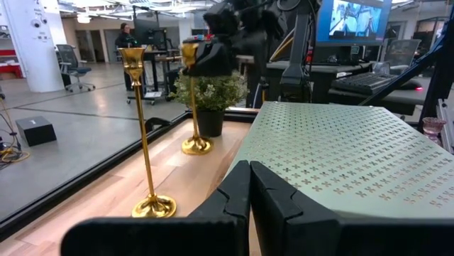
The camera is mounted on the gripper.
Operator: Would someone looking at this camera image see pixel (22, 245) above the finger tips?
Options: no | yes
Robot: no
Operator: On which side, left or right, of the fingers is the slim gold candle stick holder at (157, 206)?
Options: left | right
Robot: left
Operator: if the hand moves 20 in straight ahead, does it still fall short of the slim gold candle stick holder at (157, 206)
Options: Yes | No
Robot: No
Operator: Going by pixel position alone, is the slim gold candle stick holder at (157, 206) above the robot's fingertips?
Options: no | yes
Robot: no
